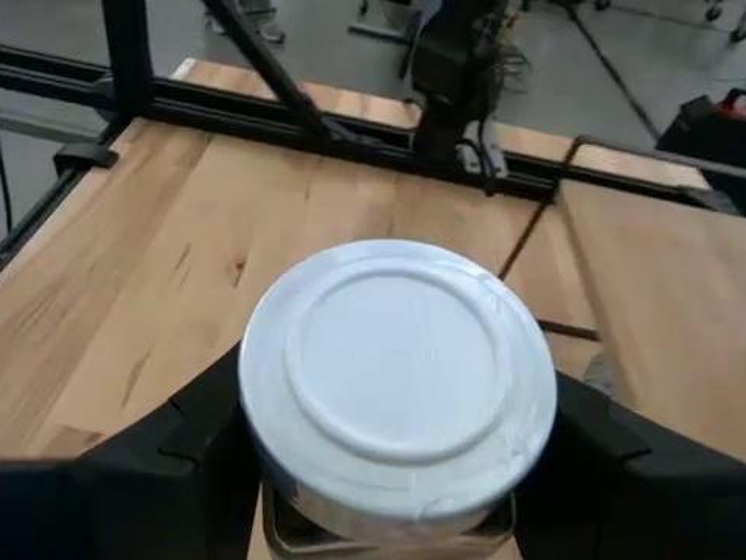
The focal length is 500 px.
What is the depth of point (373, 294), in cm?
7.9
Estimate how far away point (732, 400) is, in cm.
23.1
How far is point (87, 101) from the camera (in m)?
0.59
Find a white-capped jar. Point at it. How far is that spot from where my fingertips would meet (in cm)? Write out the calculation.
Where the fingertips would meet: at (375, 360), depth: about 10.9 cm
White-capped jar: at (400, 391), depth: about 7.0 cm
Ahead = object depth - fingertip depth = 7.0 - 10.9 = -3.9 cm
Right of the fingertips: about 0.0 cm
Down from the fingertips: about -0.2 cm
Distance = sqrt(ahead^2 + right^2 + down^2) = sqrt((-3.9)^2 + 0.0^2 + (-0.2)^2) = 3.9 cm
